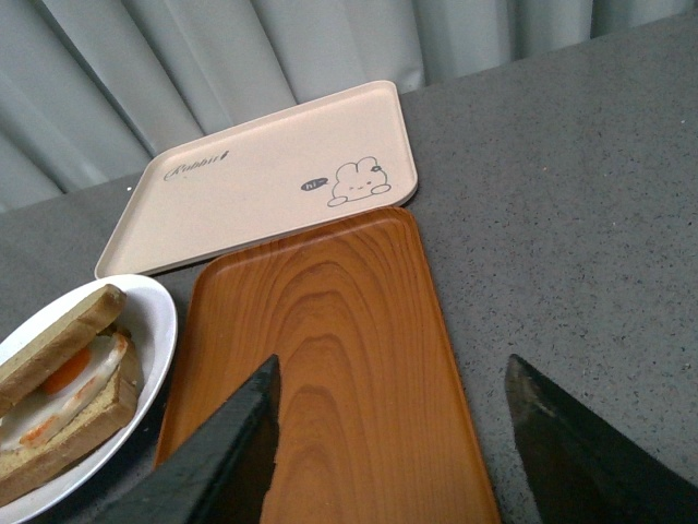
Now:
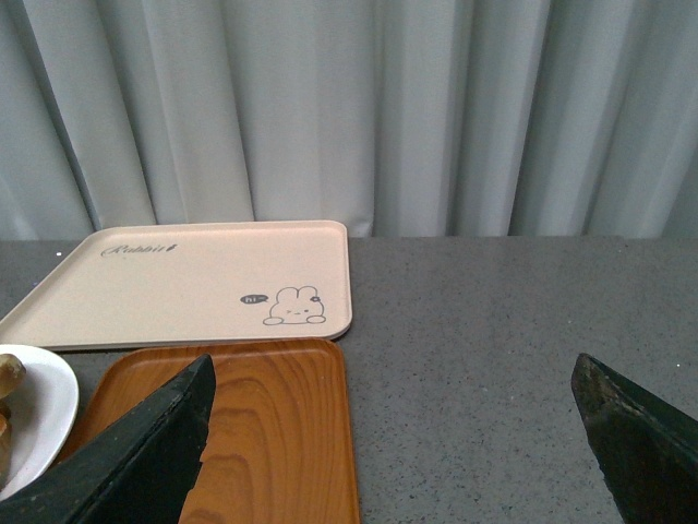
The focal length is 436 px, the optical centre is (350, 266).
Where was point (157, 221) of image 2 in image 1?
[204, 132]
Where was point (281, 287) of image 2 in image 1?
[339, 165]
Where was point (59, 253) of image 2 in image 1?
[129, 188]
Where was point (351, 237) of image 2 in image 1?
[402, 93]
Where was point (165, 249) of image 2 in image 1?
[219, 158]
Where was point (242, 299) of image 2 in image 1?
[303, 187]
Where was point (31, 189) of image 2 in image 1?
[83, 133]
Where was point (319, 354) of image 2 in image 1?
[389, 223]
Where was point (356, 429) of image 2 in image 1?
[441, 289]
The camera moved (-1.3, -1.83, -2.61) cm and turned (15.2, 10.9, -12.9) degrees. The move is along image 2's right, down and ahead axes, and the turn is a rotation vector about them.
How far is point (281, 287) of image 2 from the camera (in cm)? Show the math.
Same point in image 1: (339, 165)
Lens distortion: small
Without the rotation = (339, 165) rotated by (-15.2, -10.9, 12.9) degrees = (266, 272)
Disparity in x = 266 - 281 = -15 px
Pixels from centre = 266 - 350 = -84 px
Depth = (focal length * move right - pixels from centre * move ahead) / disparity = (436 * (-1.3) - (-84) * (-2.61)) / (-15) = (-566.8 - 219.24) / (-15) = -786.04 / (-15) = 52.4 cm
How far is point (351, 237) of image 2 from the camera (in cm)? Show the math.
Same point in image 1: (402, 93)
Lens distortion: small
Without the rotation = (402, 93) rotated by (-15.2, -10.9, 12.9) degrees = (340, 223)
Disparity in y = 223 - 237 = -14 px
Pixels from centre = 223 - 266 = -43 px
Depth = (focal length * move down - pixels from centre * move ahead) / disparity = (436 * (-1.83) - (-43) * (-2.61)) / (-14) = (-797.88 - 112.23) / (-14) = -910.11 / (-14) = 65.0 cm
